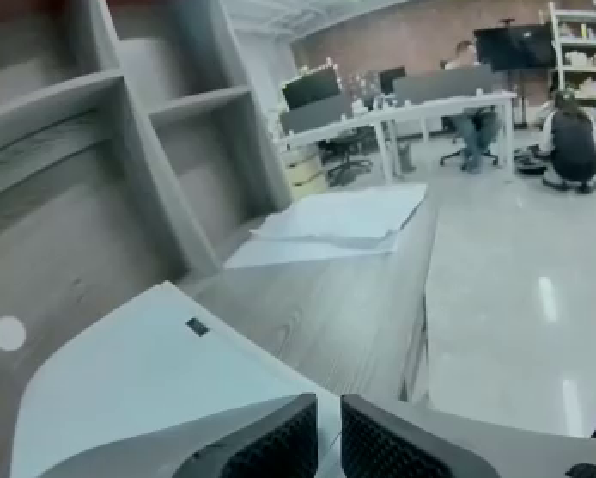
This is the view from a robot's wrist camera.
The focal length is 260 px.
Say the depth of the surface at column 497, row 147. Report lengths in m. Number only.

2.51

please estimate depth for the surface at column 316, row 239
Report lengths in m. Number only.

0.42

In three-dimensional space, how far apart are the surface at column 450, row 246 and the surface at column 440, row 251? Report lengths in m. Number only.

0.08

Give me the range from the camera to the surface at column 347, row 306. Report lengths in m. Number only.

0.26

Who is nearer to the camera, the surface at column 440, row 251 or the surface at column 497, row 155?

surface at column 440, row 251

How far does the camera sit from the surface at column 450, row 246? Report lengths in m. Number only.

1.42

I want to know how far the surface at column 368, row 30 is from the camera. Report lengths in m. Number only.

4.20

